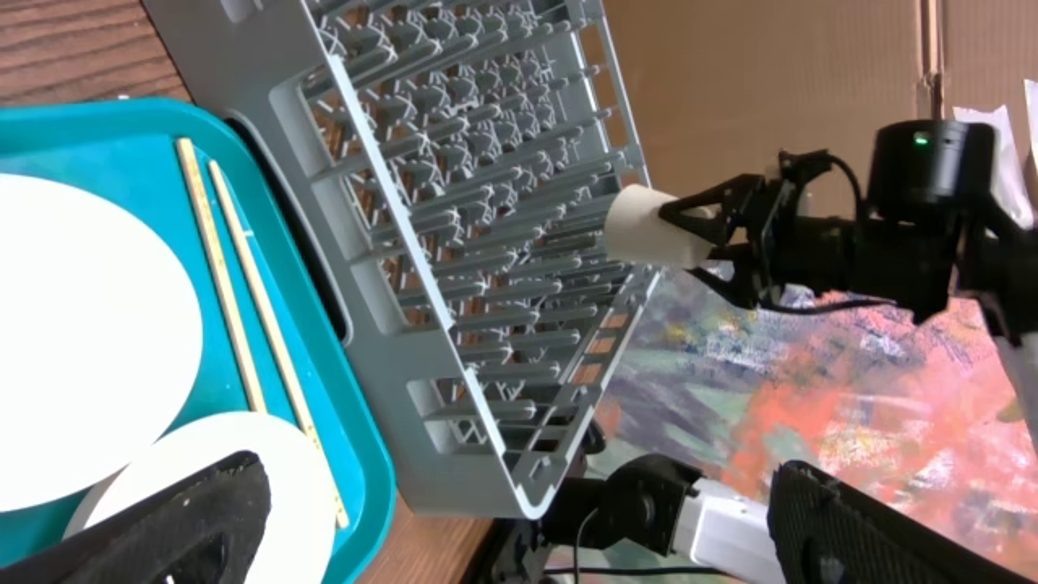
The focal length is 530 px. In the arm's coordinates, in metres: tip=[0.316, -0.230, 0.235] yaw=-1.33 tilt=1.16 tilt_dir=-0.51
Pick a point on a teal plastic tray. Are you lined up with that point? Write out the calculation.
Teal plastic tray: at (94, 146)
Going straight down, the gripper lands at: (76, 455)
Gap right in the picture ≈ -0.006 m, after correcting for the viewing angle (in raw pixels, the point is right of the landing spot)
Gap up in the picture ≈ 0.145 m
Picture right, in the arm's axes = (cos(yaw), sin(yaw)) = (cos(-1.33), sin(-1.33)) = (0.238, -0.971)
Picture up, in the arm's axes = (-sin(yaw), cos(yaw)) = (0.971, 0.238)
Move = gap right * picture right + gap up * picture up = -0.006 * (0.238, -0.971) + 0.145 * (0.971, 0.238) = (0.139, 0.040) m
New position = tip + move = (0.316, -0.230) + (0.139, 0.040) = (0.455, -0.190) m
Distance to move = sqrt(0.139^2 + 0.040^2) = 0.145 m
Lined up (within 0.02 m)? 0.145 >= 0.02, so no
